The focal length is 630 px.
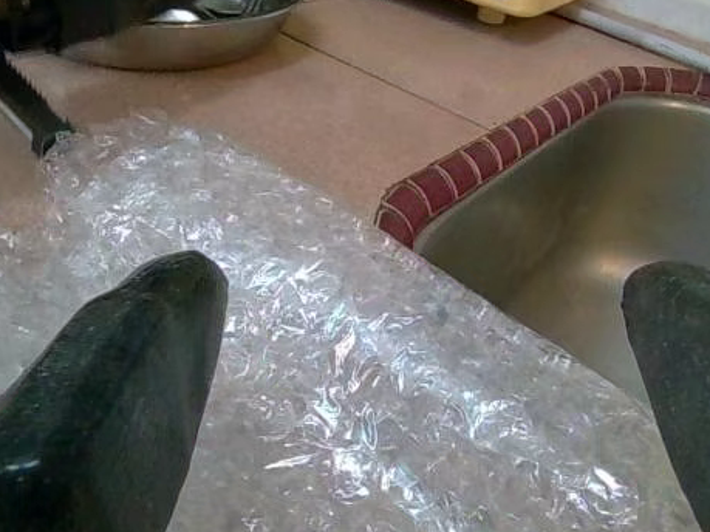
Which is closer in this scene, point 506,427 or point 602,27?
point 506,427

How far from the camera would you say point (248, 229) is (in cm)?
14.7

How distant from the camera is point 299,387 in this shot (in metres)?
0.120

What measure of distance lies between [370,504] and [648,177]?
0.349 meters

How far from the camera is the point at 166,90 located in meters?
0.289

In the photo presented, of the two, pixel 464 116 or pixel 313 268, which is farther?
pixel 464 116

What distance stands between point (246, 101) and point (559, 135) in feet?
0.530

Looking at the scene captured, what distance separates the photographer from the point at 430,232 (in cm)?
24.2

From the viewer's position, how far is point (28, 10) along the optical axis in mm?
205

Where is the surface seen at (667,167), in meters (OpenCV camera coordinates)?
(0.198, -0.063, 0.382)

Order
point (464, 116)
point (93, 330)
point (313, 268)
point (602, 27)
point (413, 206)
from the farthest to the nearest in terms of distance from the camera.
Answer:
point (602, 27)
point (464, 116)
point (413, 206)
point (313, 268)
point (93, 330)

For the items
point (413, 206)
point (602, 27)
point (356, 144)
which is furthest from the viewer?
point (602, 27)

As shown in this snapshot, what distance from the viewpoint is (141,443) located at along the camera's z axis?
0.222ft

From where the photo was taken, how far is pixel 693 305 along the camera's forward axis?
81mm

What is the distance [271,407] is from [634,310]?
0.067 meters

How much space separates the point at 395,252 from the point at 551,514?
0.060m

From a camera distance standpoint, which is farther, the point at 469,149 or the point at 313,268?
the point at 469,149

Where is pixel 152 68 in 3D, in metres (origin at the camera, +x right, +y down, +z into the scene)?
(-0.097, -0.094, 0.299)

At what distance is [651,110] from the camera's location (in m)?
0.370

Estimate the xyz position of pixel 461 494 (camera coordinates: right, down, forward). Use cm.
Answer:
(1.8, 3.8, 10.4)

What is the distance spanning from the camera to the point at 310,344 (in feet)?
0.407

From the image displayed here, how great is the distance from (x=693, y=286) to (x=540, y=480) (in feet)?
0.135
